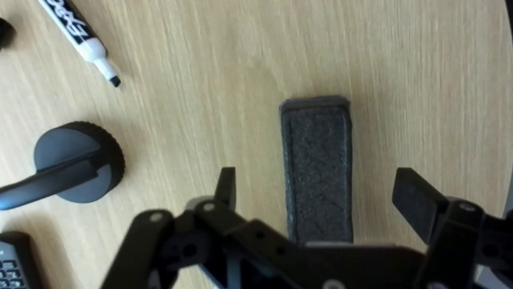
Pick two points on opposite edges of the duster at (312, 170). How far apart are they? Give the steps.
Real size ≈ 4.7 cm
Opposite edges: (284, 173), (351, 168)
Apparent size = √((351 − 284)² + (173 − 168)²) = 67 px
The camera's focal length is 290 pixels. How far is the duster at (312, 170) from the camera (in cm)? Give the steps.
Distance = focal length × real size / apparent size = 290 × 4.7 / 67 = 20.3 cm
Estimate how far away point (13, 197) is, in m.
0.202
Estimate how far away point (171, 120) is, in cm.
24.1
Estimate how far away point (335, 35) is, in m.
0.207
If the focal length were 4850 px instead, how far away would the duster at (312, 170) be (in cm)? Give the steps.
Distance = focal length × real size / apparent size = 4850 × 4.7 / 67 = 340.2 cm
